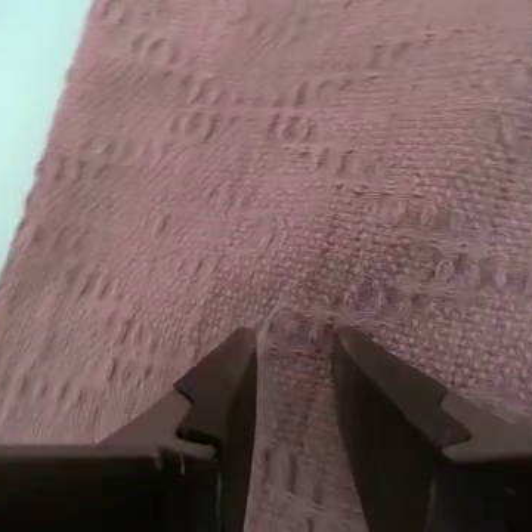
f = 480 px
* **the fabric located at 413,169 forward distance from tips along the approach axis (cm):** 2.8
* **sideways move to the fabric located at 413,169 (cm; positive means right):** +3.2
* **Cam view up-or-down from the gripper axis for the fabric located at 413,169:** up
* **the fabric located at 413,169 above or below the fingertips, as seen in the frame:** above
